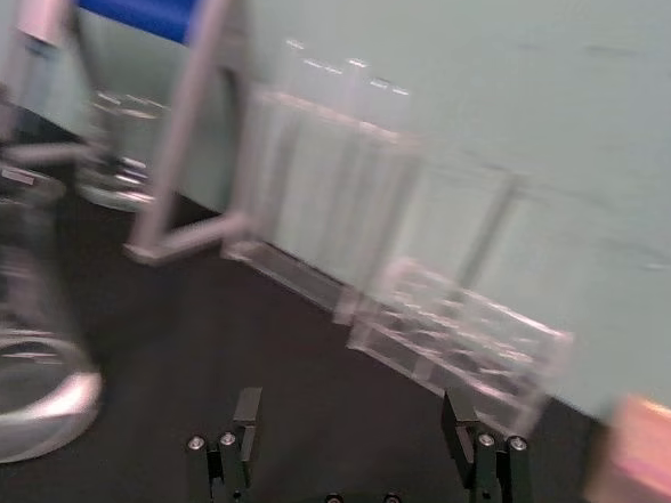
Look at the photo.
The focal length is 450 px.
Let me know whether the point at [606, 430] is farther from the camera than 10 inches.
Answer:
yes
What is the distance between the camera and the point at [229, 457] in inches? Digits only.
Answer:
5.2
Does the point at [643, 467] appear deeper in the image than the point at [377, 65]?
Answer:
no
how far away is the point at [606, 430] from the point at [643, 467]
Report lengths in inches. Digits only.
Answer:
2.6
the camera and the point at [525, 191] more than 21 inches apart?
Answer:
no
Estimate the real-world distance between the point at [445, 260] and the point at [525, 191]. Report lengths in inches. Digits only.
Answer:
3.9
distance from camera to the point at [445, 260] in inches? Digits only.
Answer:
17.6
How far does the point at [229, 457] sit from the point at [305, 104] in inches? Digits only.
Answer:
13.9
